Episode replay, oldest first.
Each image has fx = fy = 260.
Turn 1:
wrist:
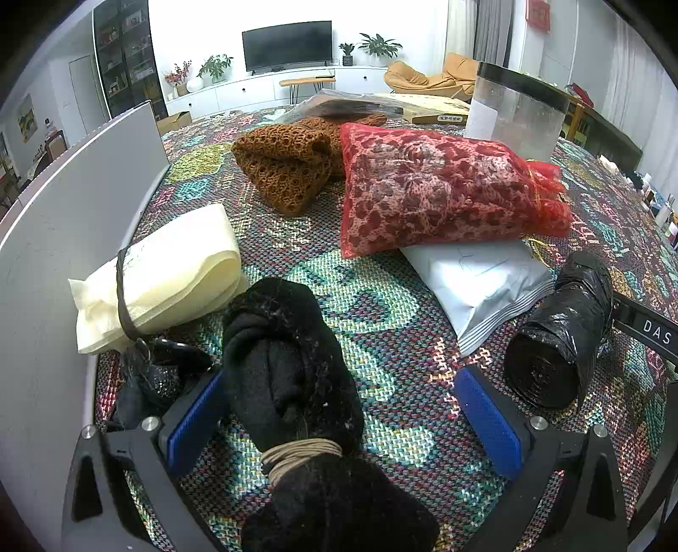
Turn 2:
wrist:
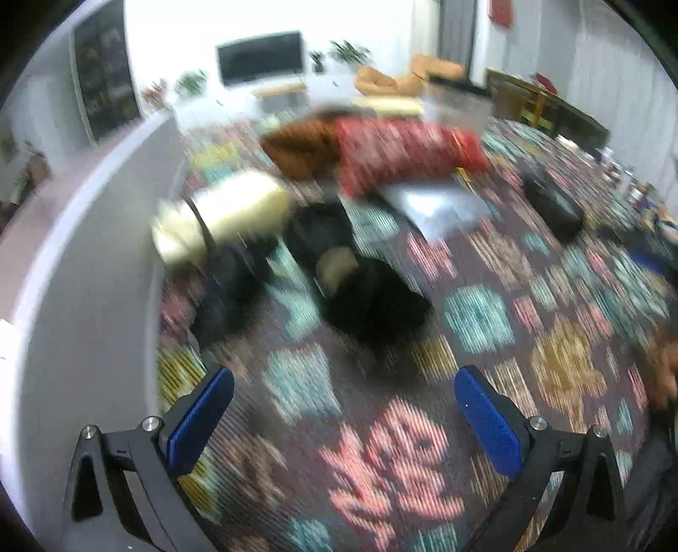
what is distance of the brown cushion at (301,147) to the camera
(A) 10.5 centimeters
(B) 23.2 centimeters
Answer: B
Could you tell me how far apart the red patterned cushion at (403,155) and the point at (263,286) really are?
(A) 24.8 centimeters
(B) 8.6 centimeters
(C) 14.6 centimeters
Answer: C
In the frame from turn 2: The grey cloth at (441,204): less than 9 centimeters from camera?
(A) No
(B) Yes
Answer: A
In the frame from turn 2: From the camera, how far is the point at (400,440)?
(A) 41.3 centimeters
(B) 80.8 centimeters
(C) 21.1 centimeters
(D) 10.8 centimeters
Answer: D
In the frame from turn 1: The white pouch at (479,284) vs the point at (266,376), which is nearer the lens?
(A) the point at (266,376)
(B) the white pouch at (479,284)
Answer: A
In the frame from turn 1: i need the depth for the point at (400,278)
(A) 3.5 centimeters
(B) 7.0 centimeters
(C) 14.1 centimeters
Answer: C
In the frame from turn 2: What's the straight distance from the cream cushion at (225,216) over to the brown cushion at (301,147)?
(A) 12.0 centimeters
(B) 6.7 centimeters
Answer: A
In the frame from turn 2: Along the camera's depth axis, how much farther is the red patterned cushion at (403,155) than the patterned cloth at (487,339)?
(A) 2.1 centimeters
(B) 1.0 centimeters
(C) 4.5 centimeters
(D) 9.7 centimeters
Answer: C
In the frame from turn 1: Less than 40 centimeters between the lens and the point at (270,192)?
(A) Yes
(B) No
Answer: A
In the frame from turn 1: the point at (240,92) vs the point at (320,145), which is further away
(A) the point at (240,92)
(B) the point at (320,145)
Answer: A
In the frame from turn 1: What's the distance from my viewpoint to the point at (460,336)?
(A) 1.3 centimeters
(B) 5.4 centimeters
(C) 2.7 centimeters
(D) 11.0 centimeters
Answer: D
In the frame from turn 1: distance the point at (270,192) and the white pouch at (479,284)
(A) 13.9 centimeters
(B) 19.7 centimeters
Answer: A
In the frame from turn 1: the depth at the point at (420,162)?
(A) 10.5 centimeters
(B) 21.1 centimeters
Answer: A
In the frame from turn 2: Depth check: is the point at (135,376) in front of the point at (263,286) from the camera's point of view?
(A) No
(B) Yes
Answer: B
